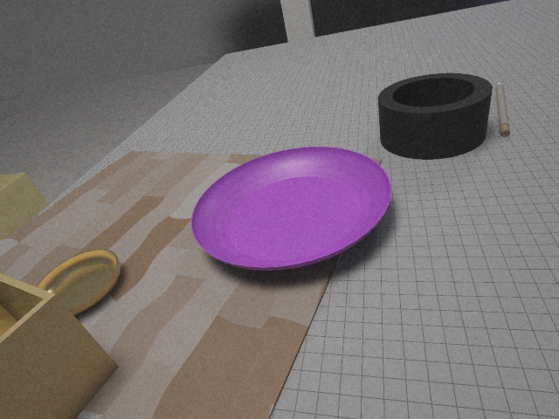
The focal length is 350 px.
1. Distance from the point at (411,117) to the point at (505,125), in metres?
about 0.103 meters
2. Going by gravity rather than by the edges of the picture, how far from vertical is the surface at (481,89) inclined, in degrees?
about 90 degrees
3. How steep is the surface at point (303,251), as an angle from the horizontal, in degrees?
about 1 degree
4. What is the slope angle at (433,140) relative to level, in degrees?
about 90 degrees
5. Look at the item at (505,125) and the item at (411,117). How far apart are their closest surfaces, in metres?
about 0.011 meters
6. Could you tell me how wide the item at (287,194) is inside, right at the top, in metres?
about 0.168 meters
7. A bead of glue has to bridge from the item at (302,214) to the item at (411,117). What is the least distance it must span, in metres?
about 0.049 meters
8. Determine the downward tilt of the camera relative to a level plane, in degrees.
about 35 degrees
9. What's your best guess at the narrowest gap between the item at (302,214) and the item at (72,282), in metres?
about 0.066 meters
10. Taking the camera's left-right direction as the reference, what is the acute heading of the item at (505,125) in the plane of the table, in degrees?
about 67 degrees
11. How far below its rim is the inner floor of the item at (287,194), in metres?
about 0.020 meters
